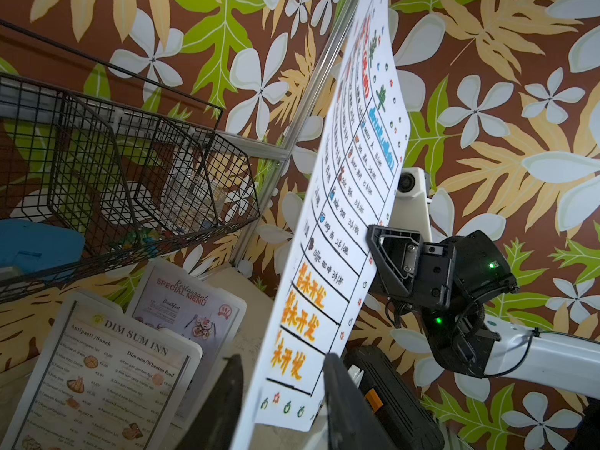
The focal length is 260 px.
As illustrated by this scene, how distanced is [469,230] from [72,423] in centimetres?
79.9

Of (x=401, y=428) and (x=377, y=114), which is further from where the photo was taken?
(x=401, y=428)

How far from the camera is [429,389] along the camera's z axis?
75.2cm

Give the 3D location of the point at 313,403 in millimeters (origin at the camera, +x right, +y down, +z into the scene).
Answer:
(9, 122, 192)

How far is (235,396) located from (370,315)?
30.29 inches

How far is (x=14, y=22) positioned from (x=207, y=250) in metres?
0.575

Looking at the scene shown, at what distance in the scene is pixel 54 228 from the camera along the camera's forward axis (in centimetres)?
23.7

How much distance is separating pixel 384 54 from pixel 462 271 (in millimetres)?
245

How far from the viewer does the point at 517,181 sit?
0.606 m

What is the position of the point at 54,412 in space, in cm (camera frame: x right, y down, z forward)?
(-29.0, 20.7, 29.3)

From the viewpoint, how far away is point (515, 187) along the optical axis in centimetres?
60.9

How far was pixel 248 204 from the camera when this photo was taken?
0.799 m

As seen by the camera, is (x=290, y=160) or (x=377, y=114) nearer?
(x=377, y=114)

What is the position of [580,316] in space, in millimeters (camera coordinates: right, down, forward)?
(614, 187, 605)

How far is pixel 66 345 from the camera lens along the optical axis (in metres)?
0.287

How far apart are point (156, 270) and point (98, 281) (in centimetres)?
14.9

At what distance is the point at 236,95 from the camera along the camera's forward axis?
49.1cm

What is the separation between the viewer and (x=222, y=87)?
449mm

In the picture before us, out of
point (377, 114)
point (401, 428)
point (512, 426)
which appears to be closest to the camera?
point (377, 114)

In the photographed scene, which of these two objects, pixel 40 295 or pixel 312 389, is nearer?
pixel 312 389

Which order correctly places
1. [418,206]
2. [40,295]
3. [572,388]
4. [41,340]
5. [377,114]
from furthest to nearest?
[41,340] > [40,295] > [572,388] > [418,206] > [377,114]

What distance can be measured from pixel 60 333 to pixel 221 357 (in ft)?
0.694

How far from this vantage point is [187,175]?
0.460 meters
